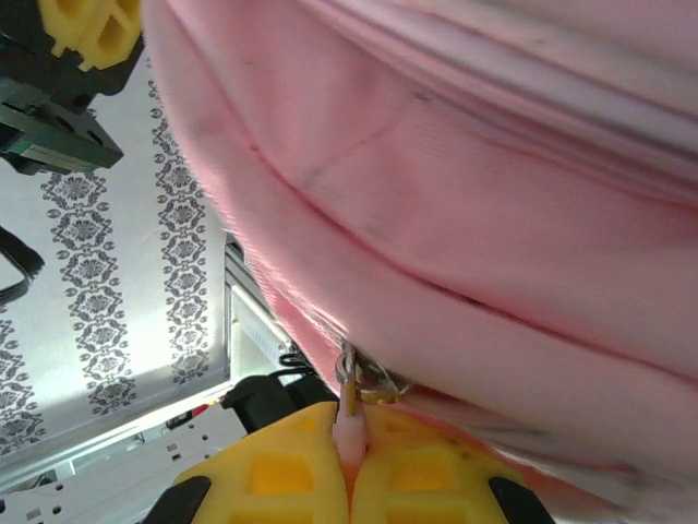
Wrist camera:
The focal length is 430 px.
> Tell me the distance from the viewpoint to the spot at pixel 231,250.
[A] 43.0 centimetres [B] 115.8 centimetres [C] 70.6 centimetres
[C] 70.6 centimetres
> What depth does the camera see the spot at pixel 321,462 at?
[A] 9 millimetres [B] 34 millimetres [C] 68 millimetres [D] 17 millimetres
[C] 68 millimetres
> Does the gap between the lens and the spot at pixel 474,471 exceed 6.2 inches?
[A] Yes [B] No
[B] No
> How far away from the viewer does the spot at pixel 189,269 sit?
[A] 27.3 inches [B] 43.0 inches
[A] 27.3 inches
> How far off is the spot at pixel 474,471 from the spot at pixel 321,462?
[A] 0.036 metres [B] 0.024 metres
[B] 0.024 metres
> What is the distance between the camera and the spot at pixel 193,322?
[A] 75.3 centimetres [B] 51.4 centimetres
[A] 75.3 centimetres
